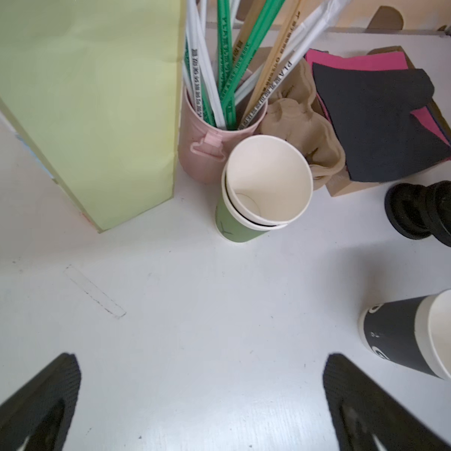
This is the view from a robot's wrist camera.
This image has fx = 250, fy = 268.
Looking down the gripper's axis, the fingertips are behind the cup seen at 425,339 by 4.3 inches.
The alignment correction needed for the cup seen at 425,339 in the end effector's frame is 8.6 inches to the right and 4.5 inches down.
